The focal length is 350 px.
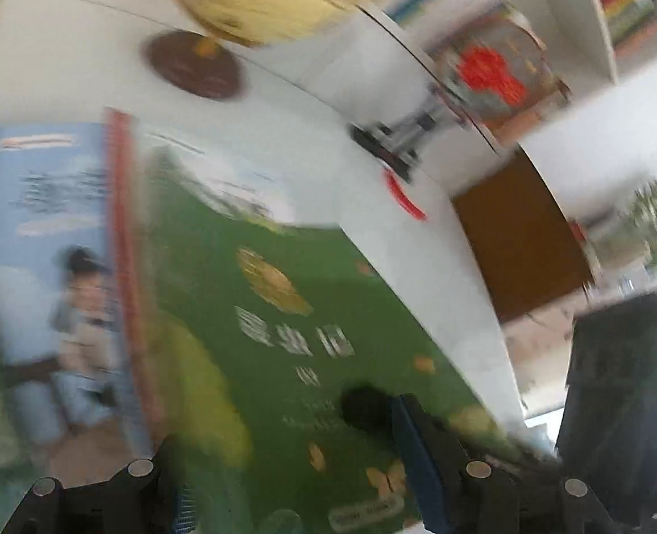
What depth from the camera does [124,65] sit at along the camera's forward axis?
0.866 feet

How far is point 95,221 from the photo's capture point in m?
0.156

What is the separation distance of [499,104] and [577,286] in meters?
0.388

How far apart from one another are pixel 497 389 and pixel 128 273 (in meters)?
0.575

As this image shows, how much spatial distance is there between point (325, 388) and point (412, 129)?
53.6 cm

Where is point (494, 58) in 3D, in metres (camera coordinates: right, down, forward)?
(0.262, -0.338, 0.437)

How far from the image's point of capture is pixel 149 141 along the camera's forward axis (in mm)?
201

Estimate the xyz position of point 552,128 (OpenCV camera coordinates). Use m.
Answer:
(0.546, -0.357, 0.682)

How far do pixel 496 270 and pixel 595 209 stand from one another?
2.576 feet

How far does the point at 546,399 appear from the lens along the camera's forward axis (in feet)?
5.303

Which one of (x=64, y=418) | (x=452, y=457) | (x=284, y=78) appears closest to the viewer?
(x=452, y=457)

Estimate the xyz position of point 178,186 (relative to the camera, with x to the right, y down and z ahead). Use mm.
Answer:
(-93, -53, 202)

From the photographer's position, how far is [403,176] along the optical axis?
2.050ft

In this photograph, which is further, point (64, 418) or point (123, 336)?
point (123, 336)

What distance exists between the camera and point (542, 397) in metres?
1.631

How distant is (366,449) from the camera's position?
0.121 m

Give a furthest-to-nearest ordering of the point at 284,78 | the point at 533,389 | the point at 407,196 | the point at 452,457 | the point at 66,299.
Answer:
the point at 533,389, the point at 407,196, the point at 284,78, the point at 66,299, the point at 452,457

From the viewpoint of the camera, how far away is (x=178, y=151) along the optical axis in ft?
0.726

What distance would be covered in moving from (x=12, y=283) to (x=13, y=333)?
0.95 inches

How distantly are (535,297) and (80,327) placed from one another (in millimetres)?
768

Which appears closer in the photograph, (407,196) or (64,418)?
(64,418)

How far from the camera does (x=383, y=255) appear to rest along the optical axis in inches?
16.73

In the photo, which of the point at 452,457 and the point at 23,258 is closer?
the point at 452,457
